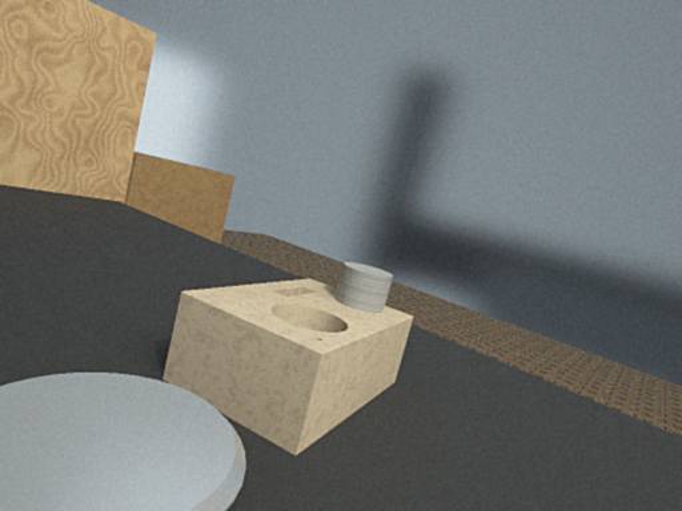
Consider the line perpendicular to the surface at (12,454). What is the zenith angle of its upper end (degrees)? 0
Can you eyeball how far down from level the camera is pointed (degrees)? 7
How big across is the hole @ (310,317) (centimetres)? 4.3
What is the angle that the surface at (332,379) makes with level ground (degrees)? 90
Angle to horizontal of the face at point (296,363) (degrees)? 90
